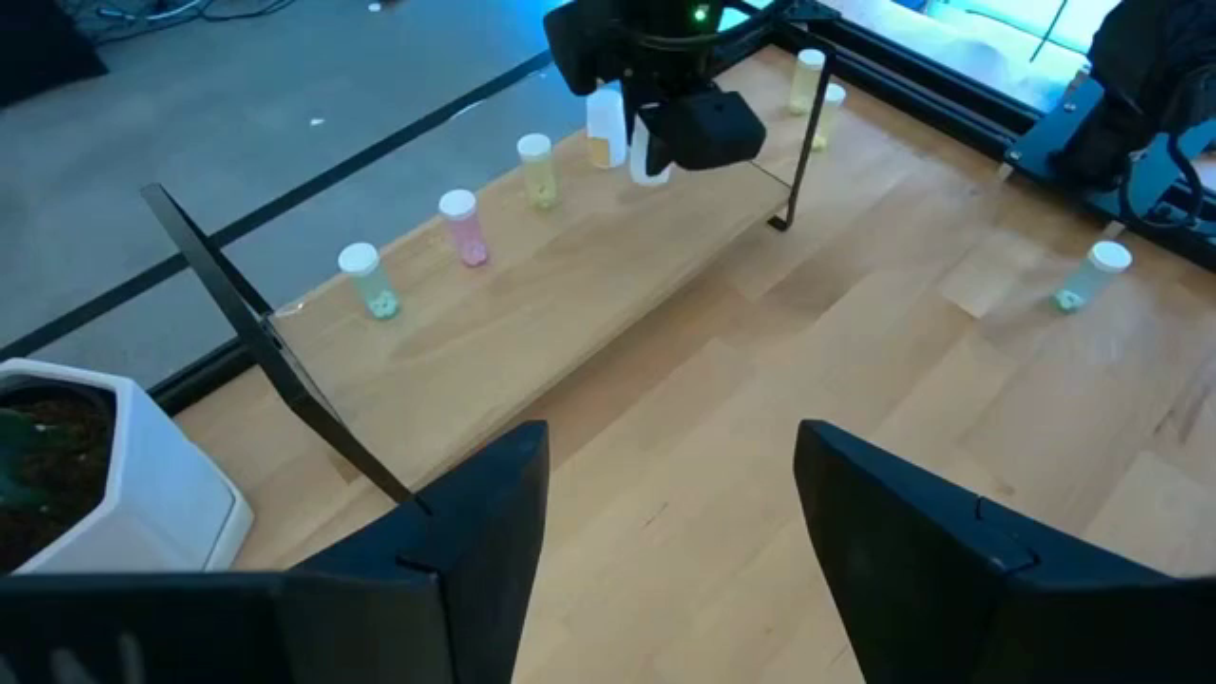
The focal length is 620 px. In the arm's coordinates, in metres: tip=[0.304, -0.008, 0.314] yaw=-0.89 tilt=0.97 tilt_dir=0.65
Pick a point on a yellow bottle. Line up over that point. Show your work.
Yellow bottle: pixel (538, 171)
Spot straight below the gripper: below the image
Offset right in the image ≈ -0.063 m
Offset up in the image ≈ 0.359 m
Image right, in the arm's axes = (cos(yaw), sin(yaw)) = (cos(-0.89), sin(-0.89)) = (0.629, -0.777)
Image up, in the arm's axes = (-sin(yaw), cos(yaw)) = (0.777, 0.629)
Move = offset right · image right + offset up · image up = -0.063 · (0.629, -0.777) + 0.359 · (0.777, 0.629) = (0.239, 0.275) m
Target = tip + move = (0.304, -0.008) + (0.239, 0.275) = (0.543, 0.267) m
Distance to move = √(0.239² + 0.275²) = 0.364 m
Lined up before moving (within 0.02 m)? 0.364 ≥ 0.02, so no
